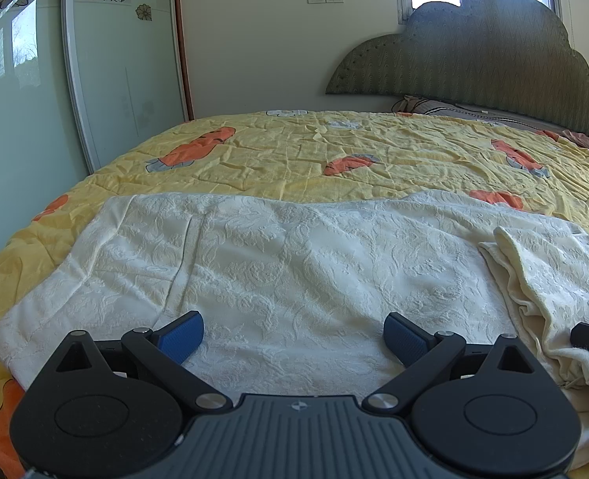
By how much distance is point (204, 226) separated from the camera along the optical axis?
19.7 cm

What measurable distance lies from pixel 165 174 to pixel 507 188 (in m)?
0.45

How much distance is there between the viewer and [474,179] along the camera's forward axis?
1.052ft

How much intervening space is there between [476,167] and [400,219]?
0.782 feet

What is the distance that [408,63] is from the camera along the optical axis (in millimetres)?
1156

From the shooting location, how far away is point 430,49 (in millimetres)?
1095

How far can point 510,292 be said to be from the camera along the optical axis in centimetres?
14.6

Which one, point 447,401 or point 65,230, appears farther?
point 65,230

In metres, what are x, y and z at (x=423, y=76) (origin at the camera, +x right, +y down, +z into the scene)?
(0.631, -0.808, 1.178)

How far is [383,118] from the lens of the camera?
2.029 ft

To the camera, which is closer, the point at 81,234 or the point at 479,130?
the point at 81,234

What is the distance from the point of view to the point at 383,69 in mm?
1198

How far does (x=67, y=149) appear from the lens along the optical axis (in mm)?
678

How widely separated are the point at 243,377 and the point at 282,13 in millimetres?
1537

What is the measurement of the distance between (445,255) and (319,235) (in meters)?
0.09

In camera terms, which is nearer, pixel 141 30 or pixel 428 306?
pixel 428 306

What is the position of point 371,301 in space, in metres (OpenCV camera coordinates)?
(0.043, 0.034, 0.157)

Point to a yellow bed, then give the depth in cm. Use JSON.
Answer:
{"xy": [380, 157], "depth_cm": 38.2}
